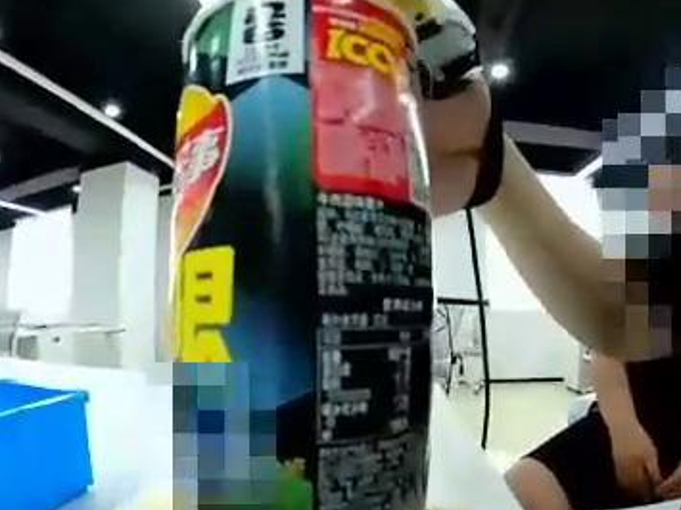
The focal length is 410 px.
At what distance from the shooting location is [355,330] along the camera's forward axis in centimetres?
7.0

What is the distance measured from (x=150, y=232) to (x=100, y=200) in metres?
0.76

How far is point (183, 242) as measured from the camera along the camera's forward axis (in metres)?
0.07

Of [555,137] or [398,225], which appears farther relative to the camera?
[555,137]

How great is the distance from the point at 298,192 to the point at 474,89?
0.527 feet

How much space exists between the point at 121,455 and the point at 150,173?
496.9cm

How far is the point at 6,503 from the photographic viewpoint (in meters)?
0.13

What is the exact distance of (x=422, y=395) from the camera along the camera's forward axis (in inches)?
3.07

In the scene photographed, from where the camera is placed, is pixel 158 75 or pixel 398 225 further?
pixel 158 75

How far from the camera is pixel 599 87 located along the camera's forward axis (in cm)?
289.1

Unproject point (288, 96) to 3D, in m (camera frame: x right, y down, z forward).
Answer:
(-0.009, -0.031, 0.073)

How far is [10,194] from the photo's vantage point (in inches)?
170.05

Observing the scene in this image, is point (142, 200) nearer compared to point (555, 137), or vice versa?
point (555, 137)

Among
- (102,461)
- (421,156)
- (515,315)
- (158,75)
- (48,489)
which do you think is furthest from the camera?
(515,315)

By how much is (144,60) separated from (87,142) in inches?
66.22

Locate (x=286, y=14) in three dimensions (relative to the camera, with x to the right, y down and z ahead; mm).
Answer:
(-10, -54, 77)

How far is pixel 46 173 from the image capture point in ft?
13.93

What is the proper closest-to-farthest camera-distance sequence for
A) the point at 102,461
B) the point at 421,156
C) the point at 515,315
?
1. the point at 421,156
2. the point at 102,461
3. the point at 515,315

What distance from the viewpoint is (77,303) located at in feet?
12.93

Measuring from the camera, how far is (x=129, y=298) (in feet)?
13.29

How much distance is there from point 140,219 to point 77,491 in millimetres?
4733

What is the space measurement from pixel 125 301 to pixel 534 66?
15.154 feet

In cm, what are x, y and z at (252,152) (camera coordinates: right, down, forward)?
(-1.6, -1.9, 7.2)
